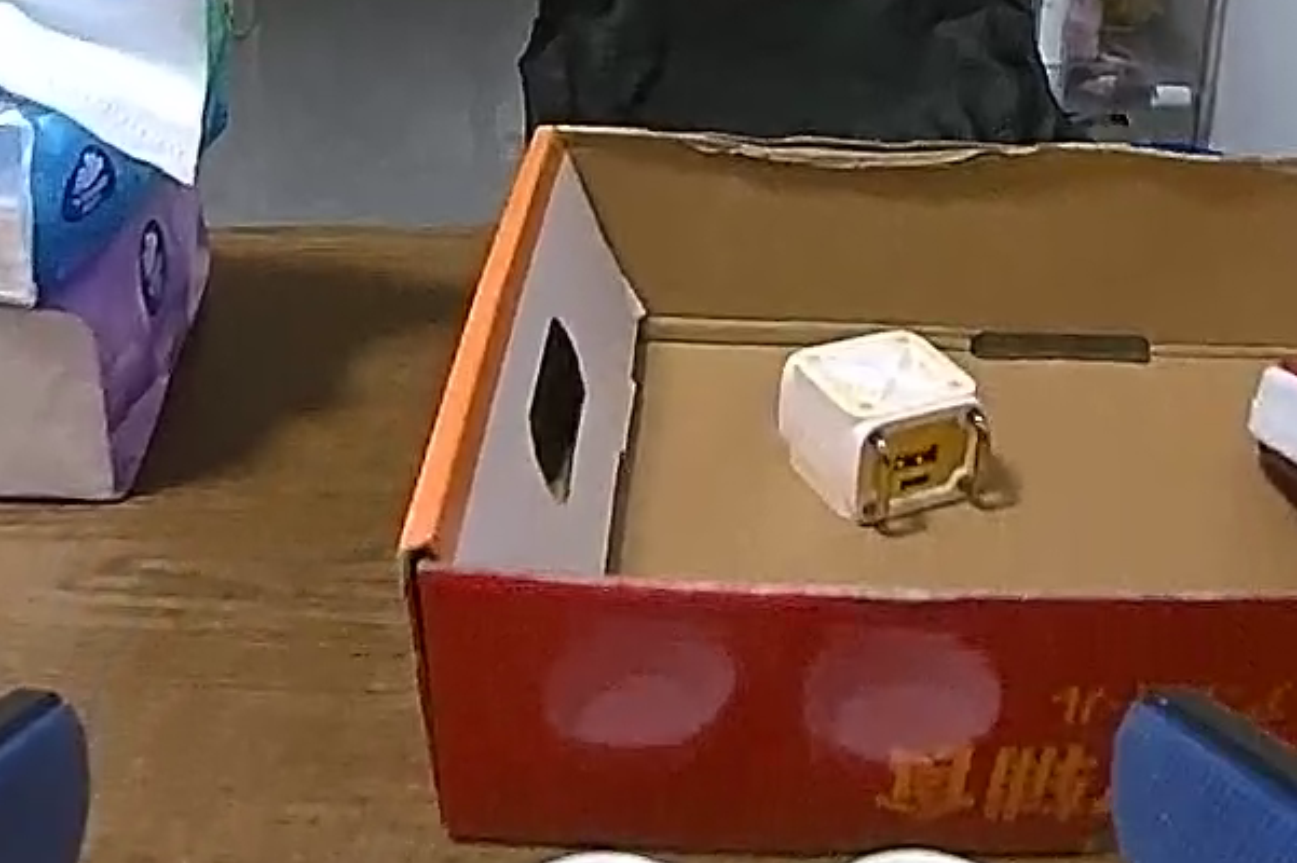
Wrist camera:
1. To lose sight of the small white charger cube located at (881, 423) as quickly as possible by panning, which way should the camera go, left or right?
left
2. If the small white charger cube located at (881, 423) were pushed directly away from the centre of the photo, which way would it move in the image, left or right?
right
